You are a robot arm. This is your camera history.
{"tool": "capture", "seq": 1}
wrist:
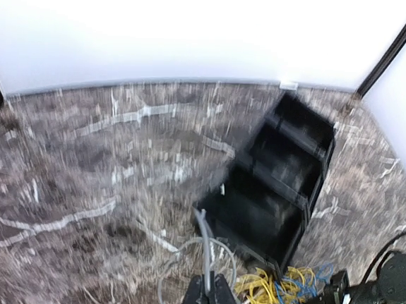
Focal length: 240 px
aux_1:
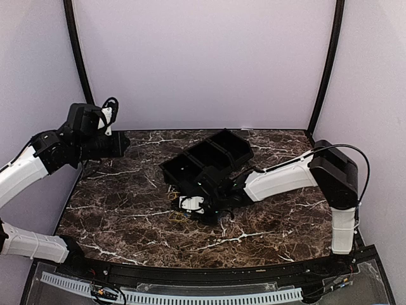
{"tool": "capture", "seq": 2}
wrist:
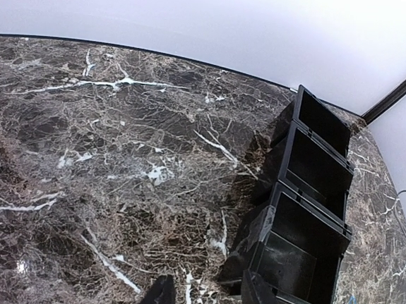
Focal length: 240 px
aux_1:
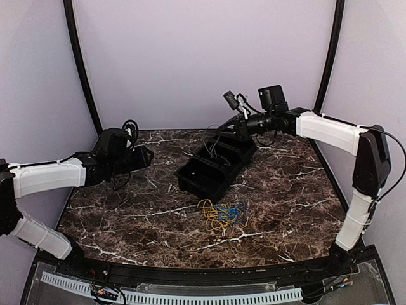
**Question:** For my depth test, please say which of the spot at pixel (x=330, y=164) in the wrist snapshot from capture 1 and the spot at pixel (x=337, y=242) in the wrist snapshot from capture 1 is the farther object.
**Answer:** The spot at pixel (x=330, y=164) in the wrist snapshot from capture 1.

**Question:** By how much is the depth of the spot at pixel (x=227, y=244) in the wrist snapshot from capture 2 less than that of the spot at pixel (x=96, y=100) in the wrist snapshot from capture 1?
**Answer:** 205 millimetres.

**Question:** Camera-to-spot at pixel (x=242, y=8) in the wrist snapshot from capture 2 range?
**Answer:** 388 millimetres.

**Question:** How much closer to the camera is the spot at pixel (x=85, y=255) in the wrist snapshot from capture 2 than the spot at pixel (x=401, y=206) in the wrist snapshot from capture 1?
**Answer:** 293 millimetres.

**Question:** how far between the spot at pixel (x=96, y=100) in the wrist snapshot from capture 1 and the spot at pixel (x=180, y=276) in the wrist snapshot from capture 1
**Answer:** 395 millimetres.

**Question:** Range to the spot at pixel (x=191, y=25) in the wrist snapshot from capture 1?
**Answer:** 477 millimetres.

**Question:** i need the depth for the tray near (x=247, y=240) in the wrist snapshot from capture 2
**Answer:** 236 millimetres.

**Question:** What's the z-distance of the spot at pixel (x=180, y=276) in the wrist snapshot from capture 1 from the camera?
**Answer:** 332 millimetres.

